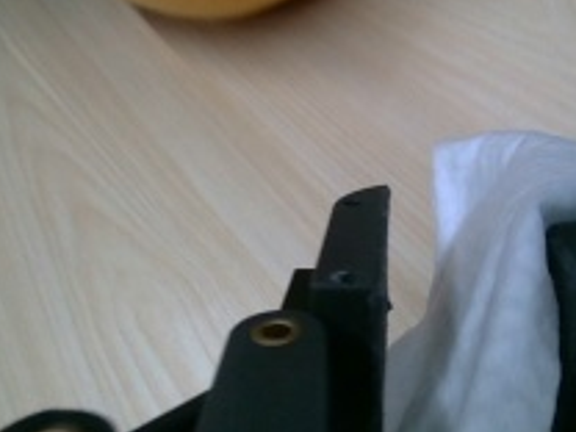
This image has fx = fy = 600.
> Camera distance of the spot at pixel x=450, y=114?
18.8 cm
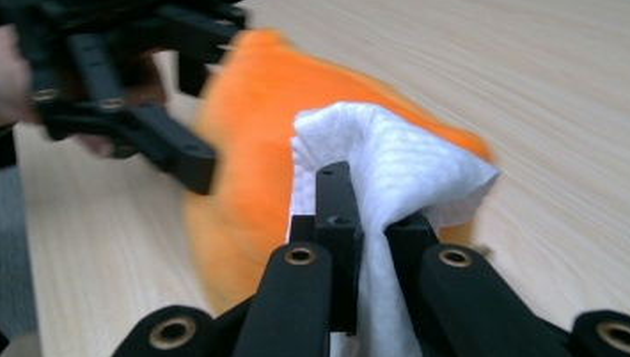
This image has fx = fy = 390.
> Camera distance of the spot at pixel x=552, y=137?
27.1 cm
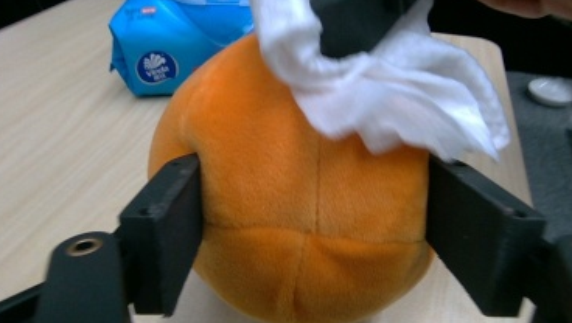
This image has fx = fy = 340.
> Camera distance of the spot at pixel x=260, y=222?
8.4 cm
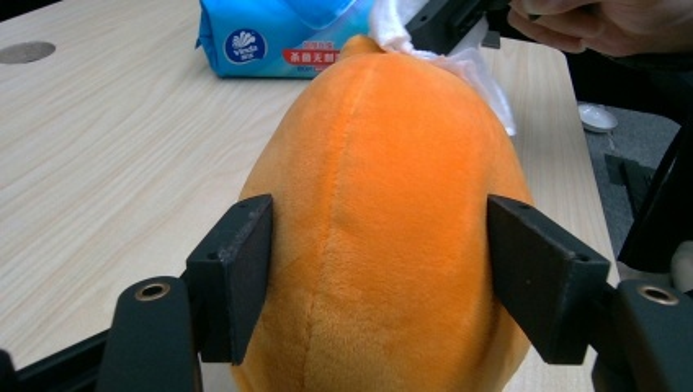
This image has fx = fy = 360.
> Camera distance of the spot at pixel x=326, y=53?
30.8 cm
